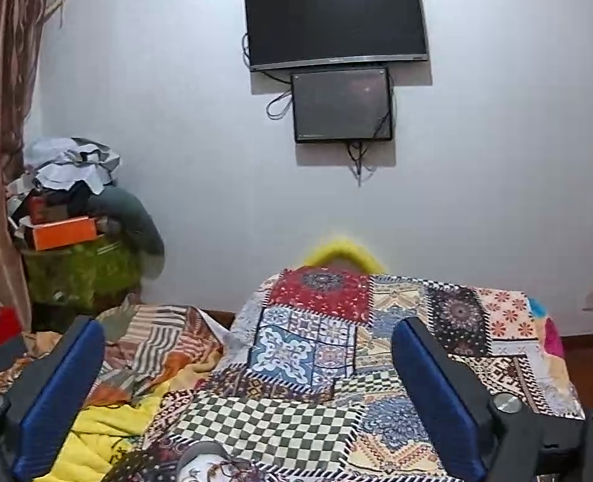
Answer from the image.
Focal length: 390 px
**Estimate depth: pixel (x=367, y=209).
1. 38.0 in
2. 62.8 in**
2

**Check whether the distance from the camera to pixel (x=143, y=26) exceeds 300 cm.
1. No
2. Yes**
1

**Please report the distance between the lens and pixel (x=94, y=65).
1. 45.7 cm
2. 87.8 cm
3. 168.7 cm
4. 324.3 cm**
3

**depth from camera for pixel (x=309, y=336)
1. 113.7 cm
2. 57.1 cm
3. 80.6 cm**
3

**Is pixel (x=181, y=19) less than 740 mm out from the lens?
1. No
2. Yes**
1

